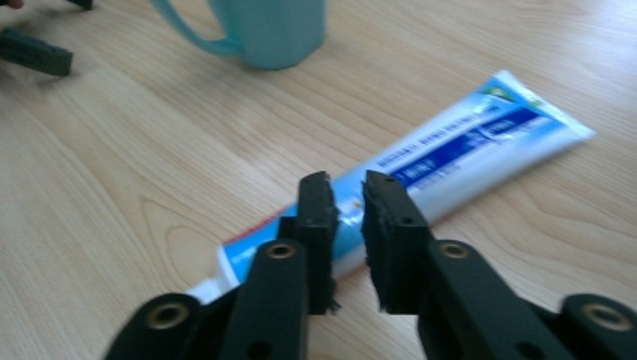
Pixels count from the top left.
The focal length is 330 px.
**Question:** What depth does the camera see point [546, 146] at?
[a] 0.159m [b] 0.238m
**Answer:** a

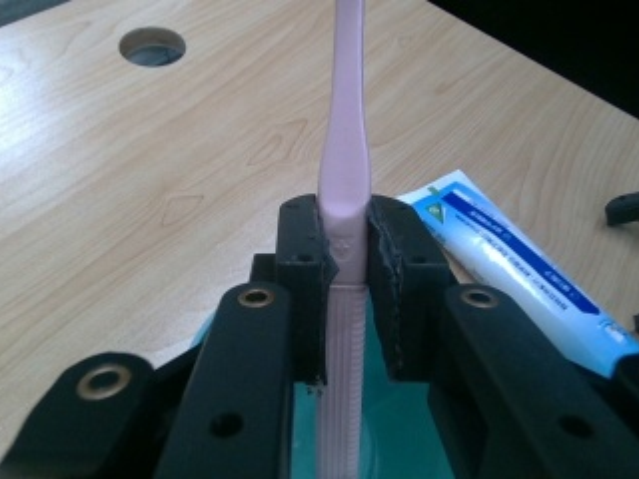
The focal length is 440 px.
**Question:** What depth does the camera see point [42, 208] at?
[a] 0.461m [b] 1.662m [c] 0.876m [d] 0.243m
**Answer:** d

